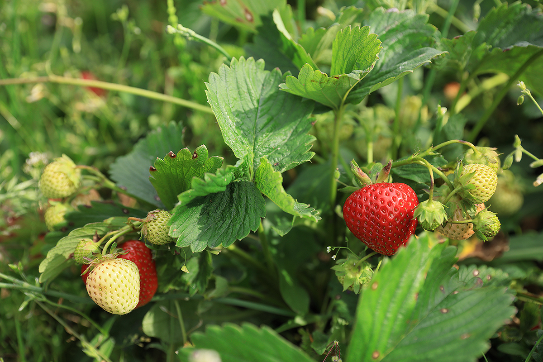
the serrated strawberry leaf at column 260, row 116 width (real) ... 3.7 cm
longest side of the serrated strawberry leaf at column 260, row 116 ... 5.9 cm
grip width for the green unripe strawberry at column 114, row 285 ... 2.4 cm
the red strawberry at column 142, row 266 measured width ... 2.7 cm
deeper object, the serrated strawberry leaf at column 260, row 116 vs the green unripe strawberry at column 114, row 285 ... The serrated strawberry leaf
